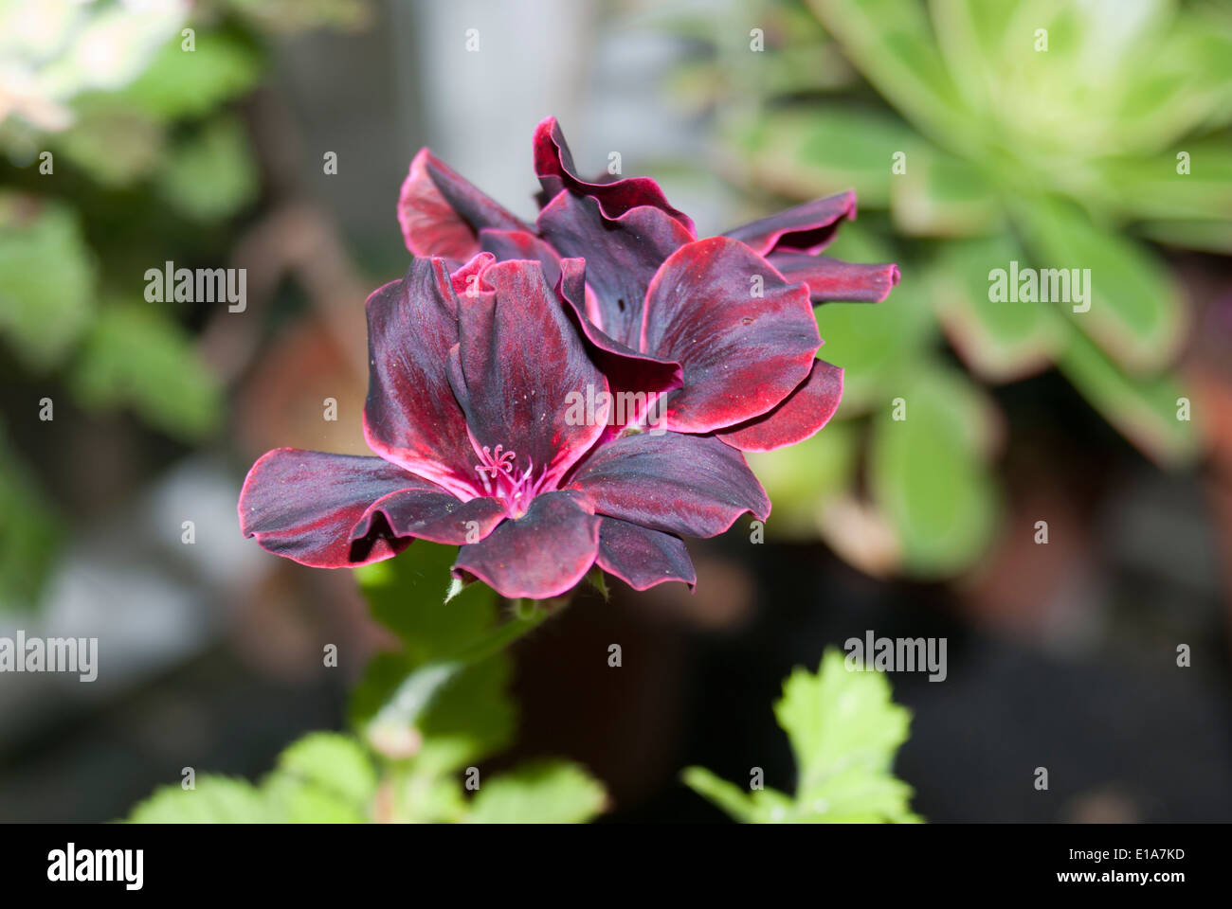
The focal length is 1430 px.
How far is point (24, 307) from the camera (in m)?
0.214
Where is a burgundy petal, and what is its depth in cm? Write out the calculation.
Position in the image: (418, 380)
Edge pixels: (410, 266), (427, 478)
Size in pixels = √((427 − 410)² + (478 − 266)²) = 213 px
Physical size ≈ 2.0 cm
Distance from the camera = focal length × physical size / size in pixels = 1430 × 2.0 / 213 = 13.4 cm
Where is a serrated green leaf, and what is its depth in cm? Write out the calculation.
Position in the image: (828, 753)
Edge pixels: (737, 819), (897, 706)
Size in pixels = √((897 − 737)² + (819 − 706)²) = 196 px
Physical size ≈ 2.4 cm
Distance from the camera = focal length × physical size / size in pixels = 1430 × 2.4 / 196 = 17.5 cm
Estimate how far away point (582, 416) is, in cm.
13.7
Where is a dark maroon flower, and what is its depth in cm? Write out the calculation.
Position in the image: (494, 450)
Edge pixels: (262, 457), (764, 494)
Size in pixels = √((764 − 262)² + (494 − 457)²) = 503 px
Physical size ≈ 4.7 cm
Distance from the camera = focal length × physical size / size in pixels = 1430 × 4.7 / 503 = 13.4 cm
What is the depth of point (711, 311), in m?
0.139
